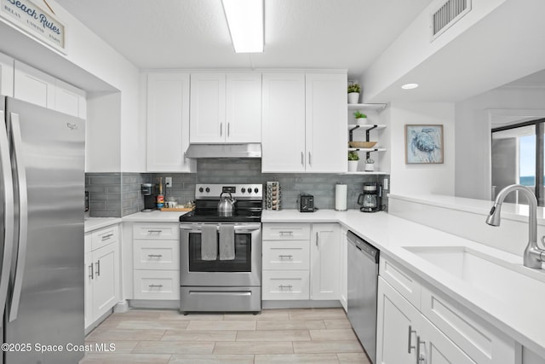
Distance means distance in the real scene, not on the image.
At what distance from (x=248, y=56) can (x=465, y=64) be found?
1816 mm

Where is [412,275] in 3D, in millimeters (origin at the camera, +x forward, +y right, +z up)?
(1466, 697, -466)

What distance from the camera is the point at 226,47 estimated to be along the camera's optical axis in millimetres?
2662

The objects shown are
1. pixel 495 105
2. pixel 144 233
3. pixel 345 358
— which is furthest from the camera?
pixel 495 105

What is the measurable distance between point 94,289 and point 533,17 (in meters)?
3.39

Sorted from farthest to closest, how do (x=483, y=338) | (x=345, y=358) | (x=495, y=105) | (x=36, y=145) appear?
(x=495, y=105) → (x=345, y=358) → (x=36, y=145) → (x=483, y=338)

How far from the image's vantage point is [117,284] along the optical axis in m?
2.78

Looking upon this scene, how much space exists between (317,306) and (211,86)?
2520 mm

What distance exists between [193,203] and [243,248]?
38.7 inches

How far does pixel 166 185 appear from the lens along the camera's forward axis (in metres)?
3.49

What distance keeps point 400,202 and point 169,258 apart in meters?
2.32

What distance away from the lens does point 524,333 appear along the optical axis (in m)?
0.81

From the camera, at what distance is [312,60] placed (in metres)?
2.96

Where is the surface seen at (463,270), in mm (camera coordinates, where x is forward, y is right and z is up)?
(1750, 1135, -526)

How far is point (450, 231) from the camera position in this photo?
7.00 ft

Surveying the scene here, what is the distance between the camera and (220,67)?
3150mm

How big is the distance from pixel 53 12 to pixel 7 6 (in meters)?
0.37

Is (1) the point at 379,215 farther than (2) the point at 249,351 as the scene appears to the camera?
Yes

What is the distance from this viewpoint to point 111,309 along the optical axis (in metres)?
2.82

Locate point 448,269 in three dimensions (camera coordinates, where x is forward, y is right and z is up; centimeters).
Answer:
(175, 104, -52)

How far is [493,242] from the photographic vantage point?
5.75 feet

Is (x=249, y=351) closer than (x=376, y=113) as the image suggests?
Yes

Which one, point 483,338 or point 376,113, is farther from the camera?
point 376,113
